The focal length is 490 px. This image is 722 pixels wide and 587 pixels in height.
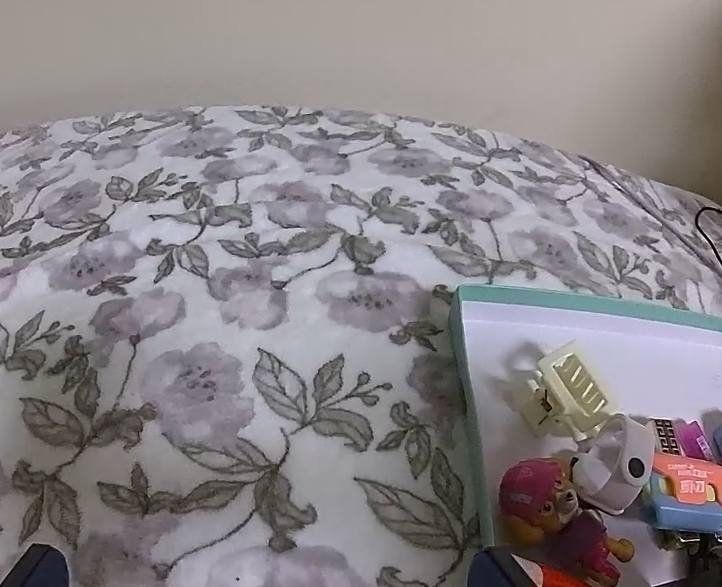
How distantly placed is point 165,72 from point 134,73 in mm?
40

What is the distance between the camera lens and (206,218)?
36.4 centimetres

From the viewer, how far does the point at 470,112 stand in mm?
541

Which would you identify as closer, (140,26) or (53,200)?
(53,200)

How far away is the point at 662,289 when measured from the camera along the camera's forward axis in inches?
14.79

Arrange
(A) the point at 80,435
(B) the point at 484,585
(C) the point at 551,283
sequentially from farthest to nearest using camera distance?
1. (C) the point at 551,283
2. (A) the point at 80,435
3. (B) the point at 484,585

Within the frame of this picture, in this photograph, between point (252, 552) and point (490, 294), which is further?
point (490, 294)

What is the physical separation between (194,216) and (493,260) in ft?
0.742

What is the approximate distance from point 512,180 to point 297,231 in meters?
0.227

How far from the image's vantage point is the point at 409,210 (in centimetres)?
39.9

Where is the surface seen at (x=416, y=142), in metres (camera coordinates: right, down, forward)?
(0.061, -0.157, 0.489)

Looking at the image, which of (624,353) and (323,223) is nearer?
(624,353)

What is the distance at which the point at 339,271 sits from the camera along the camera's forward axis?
341mm

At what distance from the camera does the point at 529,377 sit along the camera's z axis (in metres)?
0.293

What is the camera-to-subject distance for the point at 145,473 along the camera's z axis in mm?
225

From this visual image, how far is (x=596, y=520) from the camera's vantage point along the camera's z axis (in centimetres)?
19.4

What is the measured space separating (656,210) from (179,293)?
1.626 feet

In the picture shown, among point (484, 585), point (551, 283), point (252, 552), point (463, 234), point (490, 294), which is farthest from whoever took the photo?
point (463, 234)

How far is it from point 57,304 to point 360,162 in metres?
0.288

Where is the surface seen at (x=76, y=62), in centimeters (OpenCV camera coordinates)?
(-33.0, -31.8, 50.0)

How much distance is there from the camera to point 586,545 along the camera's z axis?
0.191m

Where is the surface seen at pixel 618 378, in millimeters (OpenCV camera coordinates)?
(179, 47, 302)

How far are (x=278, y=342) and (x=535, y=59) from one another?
0.448 m
